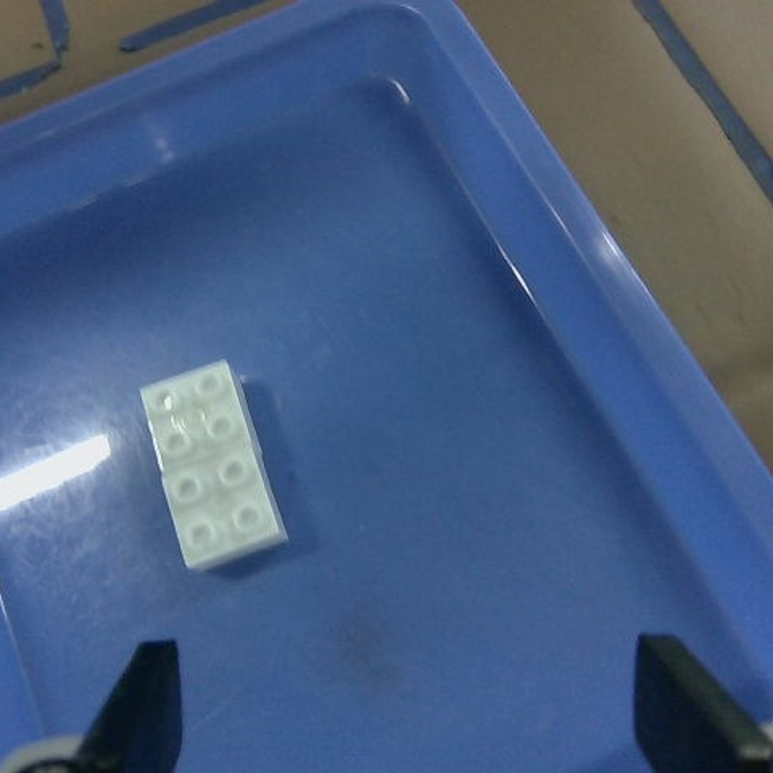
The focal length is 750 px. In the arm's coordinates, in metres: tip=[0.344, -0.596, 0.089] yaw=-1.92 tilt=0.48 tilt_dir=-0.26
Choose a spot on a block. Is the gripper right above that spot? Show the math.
Block: at (221, 500)
Spot straight below the gripper: (400, 663)
Offset right in the image ≈ -0.057 m
Offset up in the image ≈ 0.052 m
Image right, in the arm's axes = (cos(yaw), sin(yaw)) = (cos(-1.92), sin(-1.92)) = (-0.342, -0.940)
Image up, in the arm's axes = (-sin(yaw), cos(yaw)) = (0.940, -0.342)
Move = offset right · image right + offset up · image up = -0.057 · (-0.342, -0.940) + 0.052 · (0.940, -0.342) = (0.068, 0.036) m
Target = tip + move = (0.344, -0.596) + (0.068, 0.036) = (0.412, -0.560) m
Length of the move = √(0.068² + 0.036²) = 0.077 m
Lined up (within 0.02 m)? 0.077 ≥ 0.02, so no
